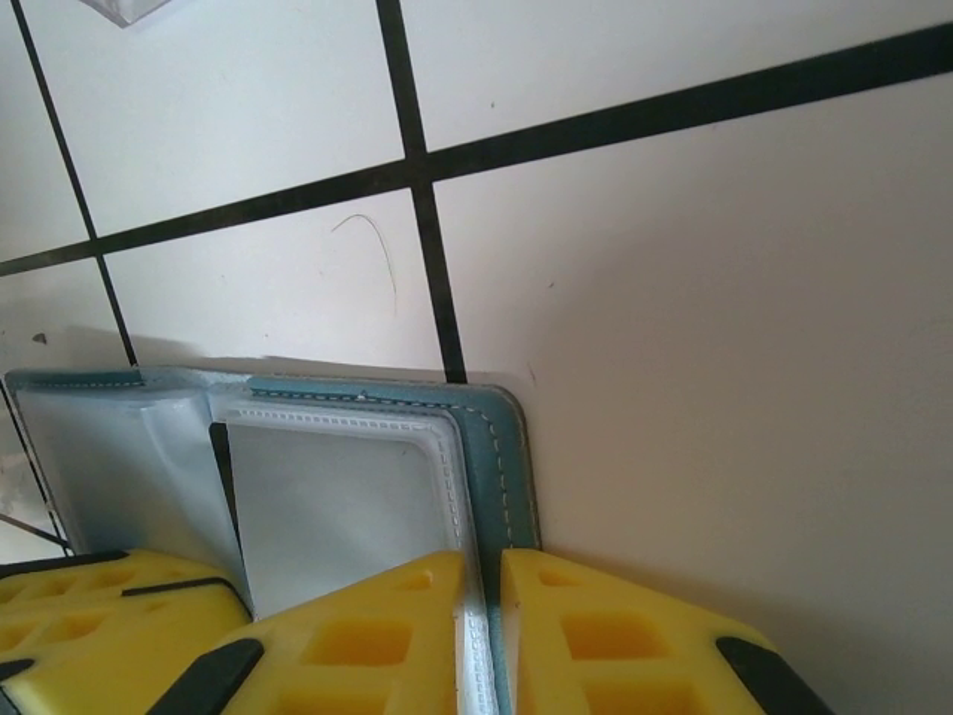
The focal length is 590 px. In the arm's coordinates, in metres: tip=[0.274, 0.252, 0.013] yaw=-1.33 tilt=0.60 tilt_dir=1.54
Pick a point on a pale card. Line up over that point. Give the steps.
Pale card: at (334, 516)
Going straight down, the gripper lands at: (489, 580)
Gap right in the picture ≈ -0.028 m
Gap up in the picture ≈ 0.006 m
Picture right, in the arm's axes = (cos(yaw), sin(yaw)) = (cos(-1.33), sin(-1.33)) = (0.238, -0.971)
Picture up, in the arm's axes = (-sin(yaw), cos(yaw)) = (0.971, 0.238)
Move = gap right * picture right + gap up * picture up = -0.028 * (0.238, -0.971) + 0.006 * (0.971, 0.238) = (-0.001, 0.029) m
Goal = tip + move = (0.274, 0.252) + (-0.001, 0.029) = (0.273, 0.281) m
Length of the move = sqrt((-0.001)^2 + 0.029^2) = 0.029 m
Lined up to begin with (within 0.02 m)? 0.029 >= 0.02, so no
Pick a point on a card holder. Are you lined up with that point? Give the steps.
Card holder: at (498, 446)
Going straight down, the gripper lands at: (489, 580)
Gap right in the picture ≈ 0.002 m
Gap up in the picture ≈ 0.024 m
Picture right, in the arm's axes = (cos(yaw), sin(yaw)) = (cos(-1.33), sin(-1.33)) = (0.238, -0.971)
Picture up, in the arm's axes = (-sin(yaw), cos(yaw)) = (0.971, 0.238)
Move = gap right * picture right + gap up * picture up = 0.002 * (0.238, -0.971) + 0.024 * (0.971, 0.238) = (0.024, 0.004) m
Goal = tip + move = (0.274, 0.252) + (0.024, 0.004) = (0.298, 0.256) m
Length of the move = sqrt(0.024^2 + 0.004^2) = 0.024 m
Lined up (within 0.02 m)? 0.024 >= 0.02, so no
